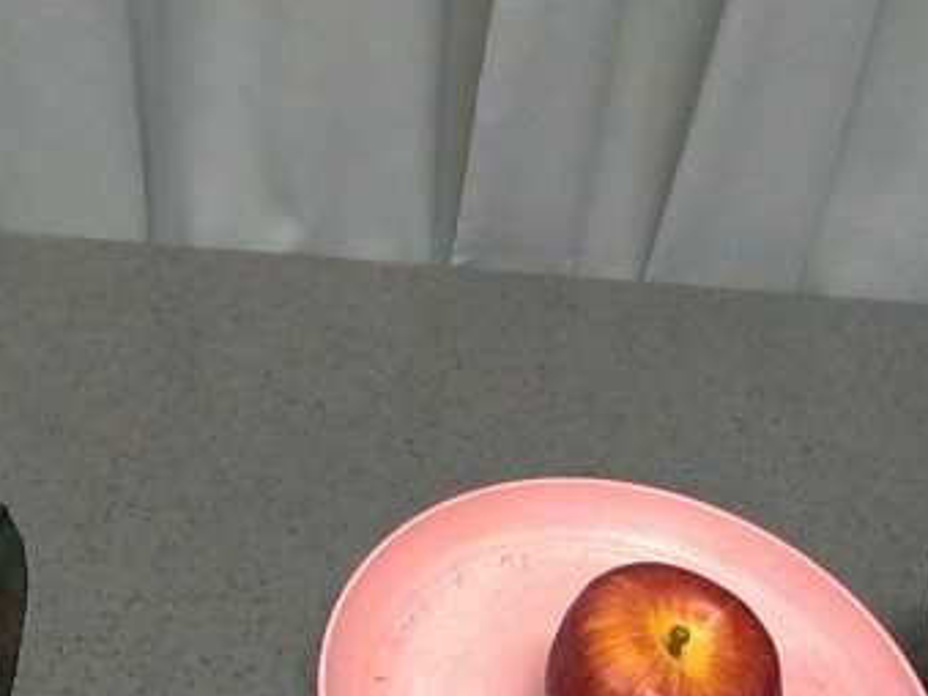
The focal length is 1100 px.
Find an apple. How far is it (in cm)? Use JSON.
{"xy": [663, 675], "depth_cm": 34.8}
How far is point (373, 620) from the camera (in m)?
0.433
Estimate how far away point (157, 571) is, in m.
0.476
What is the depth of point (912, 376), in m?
0.634
